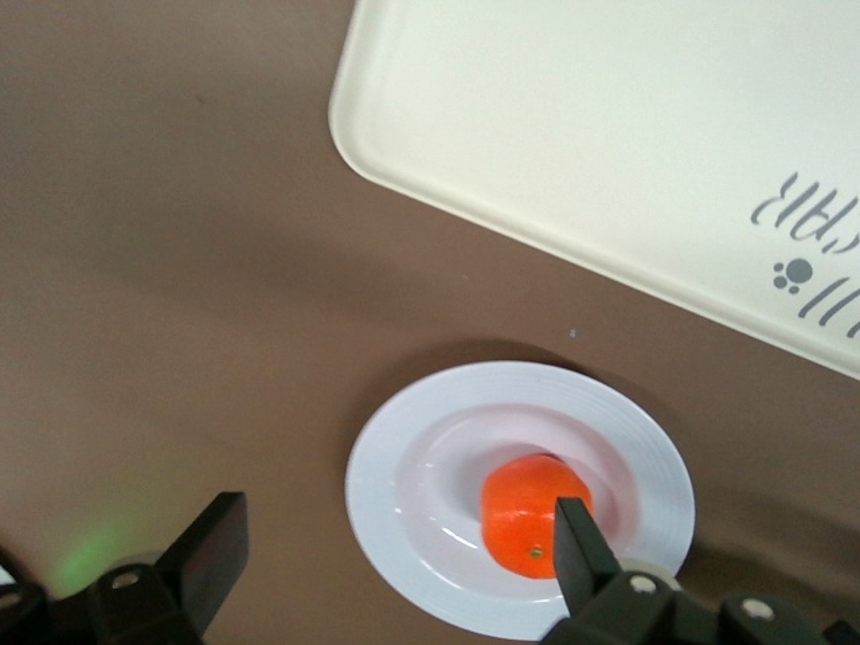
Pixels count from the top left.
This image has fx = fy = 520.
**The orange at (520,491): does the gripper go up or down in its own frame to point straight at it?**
down

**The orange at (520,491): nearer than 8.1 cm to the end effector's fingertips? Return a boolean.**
false

